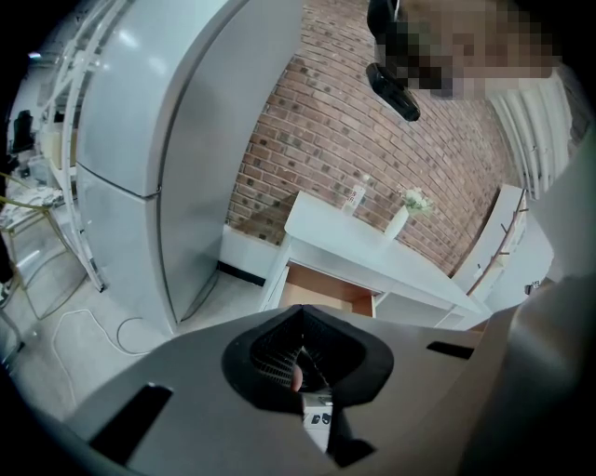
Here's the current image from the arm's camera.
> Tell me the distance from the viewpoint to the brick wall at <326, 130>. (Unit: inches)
Somewhere near 24.6 inches.
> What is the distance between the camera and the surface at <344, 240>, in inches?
It's roughly 12.5 inches from the lens.
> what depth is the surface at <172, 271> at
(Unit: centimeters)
Roughly 37.7 centimeters from the viewpoint.
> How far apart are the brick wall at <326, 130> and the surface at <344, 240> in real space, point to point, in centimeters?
My estimate is 64.4 centimeters.
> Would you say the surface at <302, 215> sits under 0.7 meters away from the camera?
Yes.
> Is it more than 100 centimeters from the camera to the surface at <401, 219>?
No.
